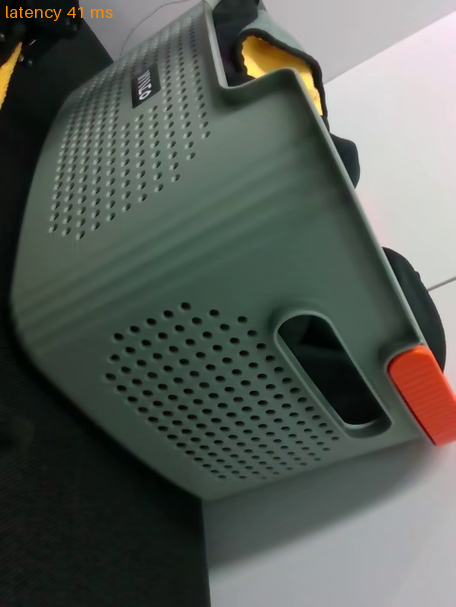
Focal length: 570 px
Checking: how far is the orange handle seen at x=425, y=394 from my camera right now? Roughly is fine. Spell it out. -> Twelve inches.
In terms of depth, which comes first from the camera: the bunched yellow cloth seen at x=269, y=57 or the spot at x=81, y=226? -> The spot at x=81, y=226.
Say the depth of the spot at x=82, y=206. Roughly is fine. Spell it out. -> Thirteen inches.
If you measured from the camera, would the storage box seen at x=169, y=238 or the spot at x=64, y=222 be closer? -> The storage box seen at x=169, y=238.
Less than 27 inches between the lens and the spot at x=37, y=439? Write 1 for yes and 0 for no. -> 1
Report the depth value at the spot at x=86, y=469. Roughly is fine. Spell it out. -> Thirteen inches.
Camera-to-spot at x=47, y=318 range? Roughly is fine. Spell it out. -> Twelve inches.
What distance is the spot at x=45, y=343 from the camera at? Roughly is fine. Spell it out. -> Twelve inches.
